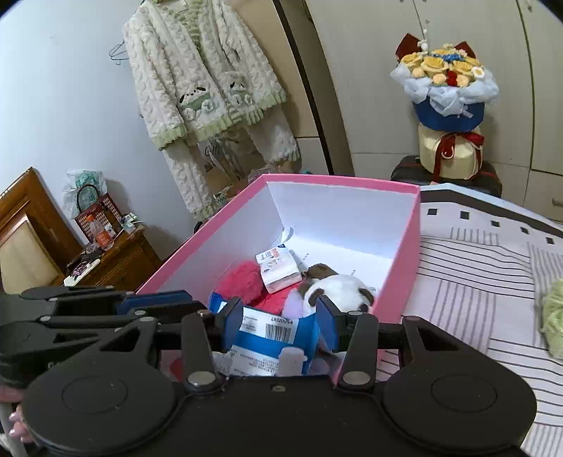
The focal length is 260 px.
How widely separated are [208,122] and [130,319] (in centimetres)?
88.8

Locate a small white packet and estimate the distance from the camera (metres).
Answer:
(277, 269), 0.304 metres

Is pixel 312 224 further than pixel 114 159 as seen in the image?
No

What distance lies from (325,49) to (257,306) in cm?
88.0

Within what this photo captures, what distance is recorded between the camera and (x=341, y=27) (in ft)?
2.070

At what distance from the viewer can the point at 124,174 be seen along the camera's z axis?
125.8cm

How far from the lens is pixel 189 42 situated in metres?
0.703

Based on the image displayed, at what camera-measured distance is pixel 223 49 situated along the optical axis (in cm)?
81.4

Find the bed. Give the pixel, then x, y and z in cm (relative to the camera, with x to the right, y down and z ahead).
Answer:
[493,266], at (27.1, 2.9, 24.8)

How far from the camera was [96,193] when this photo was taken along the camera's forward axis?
108.2 cm

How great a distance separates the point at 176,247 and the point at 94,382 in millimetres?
1680

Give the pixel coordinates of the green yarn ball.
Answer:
(554, 316)

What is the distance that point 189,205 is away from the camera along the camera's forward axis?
1.013m

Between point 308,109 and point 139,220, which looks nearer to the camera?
point 308,109

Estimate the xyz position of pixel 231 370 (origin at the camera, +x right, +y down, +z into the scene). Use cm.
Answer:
(-4.1, 11.1, 20.9)

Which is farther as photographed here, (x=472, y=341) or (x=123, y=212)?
(x=123, y=212)

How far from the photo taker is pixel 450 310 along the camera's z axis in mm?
235

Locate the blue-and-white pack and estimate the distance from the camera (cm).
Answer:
(271, 333), 21.0 cm

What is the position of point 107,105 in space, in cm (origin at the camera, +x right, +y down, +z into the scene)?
(-92.3, -75.0, 105.8)

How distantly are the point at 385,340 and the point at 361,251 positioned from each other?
255 millimetres

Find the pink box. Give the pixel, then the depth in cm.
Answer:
(404,253), 19.2 cm

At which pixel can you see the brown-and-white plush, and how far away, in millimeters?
(337, 288), 214 millimeters

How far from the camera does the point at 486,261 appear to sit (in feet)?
0.842
